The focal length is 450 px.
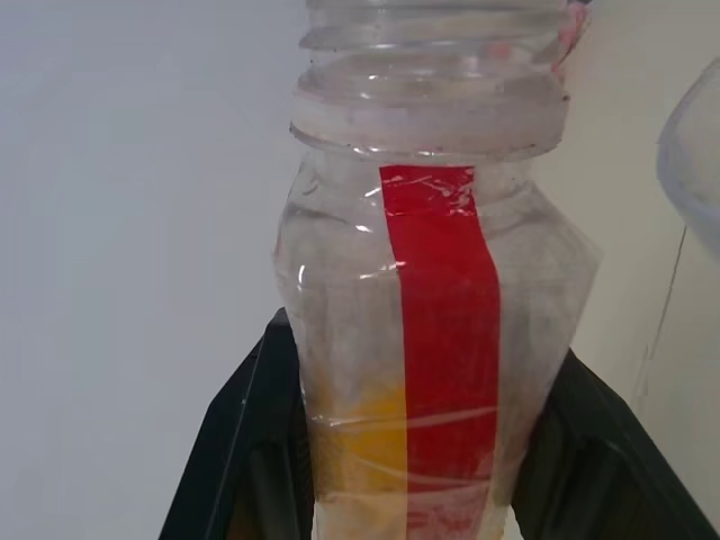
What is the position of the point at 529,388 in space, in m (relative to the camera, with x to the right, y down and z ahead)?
(0.024, 0.017, 0.063)

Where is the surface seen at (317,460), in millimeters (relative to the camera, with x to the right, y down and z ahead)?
(-6, 29, 68)

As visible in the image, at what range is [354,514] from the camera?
7.0 cm

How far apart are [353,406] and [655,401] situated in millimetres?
246

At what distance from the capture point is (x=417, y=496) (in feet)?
0.218

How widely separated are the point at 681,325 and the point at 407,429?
0.259 m

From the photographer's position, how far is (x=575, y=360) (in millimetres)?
71

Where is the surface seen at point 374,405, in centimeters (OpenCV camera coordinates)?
(0.2, 1.9, 6.3)

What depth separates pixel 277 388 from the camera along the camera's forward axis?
6.4 centimetres

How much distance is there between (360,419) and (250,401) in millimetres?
16

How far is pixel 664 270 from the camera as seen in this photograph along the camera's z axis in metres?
0.281

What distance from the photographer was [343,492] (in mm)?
69

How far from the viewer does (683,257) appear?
0.274 metres

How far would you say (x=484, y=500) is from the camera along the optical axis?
0.222 feet

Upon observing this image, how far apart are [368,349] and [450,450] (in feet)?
0.063

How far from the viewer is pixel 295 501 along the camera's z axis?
62 mm
